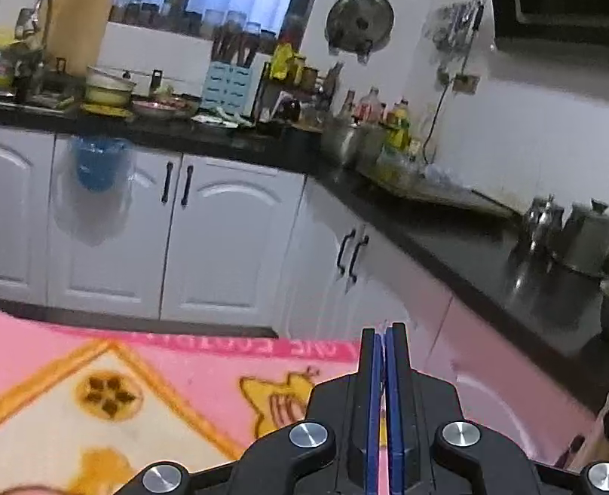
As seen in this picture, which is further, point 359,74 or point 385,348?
point 359,74

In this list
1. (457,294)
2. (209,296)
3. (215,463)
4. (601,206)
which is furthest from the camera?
(209,296)

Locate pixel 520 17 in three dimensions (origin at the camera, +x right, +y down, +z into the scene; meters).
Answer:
(0.666, -0.739, 1.235)

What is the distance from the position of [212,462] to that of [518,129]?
4.454 feet

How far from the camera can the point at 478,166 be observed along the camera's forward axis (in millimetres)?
1533

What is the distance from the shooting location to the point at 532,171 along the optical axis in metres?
1.30

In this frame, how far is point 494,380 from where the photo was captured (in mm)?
667

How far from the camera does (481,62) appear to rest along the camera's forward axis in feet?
5.17

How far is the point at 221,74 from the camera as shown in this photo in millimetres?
1790

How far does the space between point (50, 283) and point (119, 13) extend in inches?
42.61

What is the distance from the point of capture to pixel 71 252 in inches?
53.74

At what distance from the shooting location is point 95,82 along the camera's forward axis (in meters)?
1.48

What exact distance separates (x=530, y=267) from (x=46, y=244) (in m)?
1.37

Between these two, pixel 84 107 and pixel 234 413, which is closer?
pixel 234 413

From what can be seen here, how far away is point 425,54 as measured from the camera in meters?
1.88

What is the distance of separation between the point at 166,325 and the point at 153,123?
67.1cm

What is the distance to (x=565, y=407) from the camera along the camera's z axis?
20.82 inches

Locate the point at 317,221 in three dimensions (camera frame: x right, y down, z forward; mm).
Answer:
(39, -79, 1393)

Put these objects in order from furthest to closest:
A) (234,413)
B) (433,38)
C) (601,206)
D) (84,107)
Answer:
1. (433,38)
2. (84,107)
3. (601,206)
4. (234,413)

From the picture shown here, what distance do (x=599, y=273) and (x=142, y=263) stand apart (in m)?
1.34

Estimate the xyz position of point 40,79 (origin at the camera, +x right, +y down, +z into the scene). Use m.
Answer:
(-1.011, -0.604, 1.455)

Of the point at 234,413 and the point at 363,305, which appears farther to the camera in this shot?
the point at 363,305

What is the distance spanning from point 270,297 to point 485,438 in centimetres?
157.7
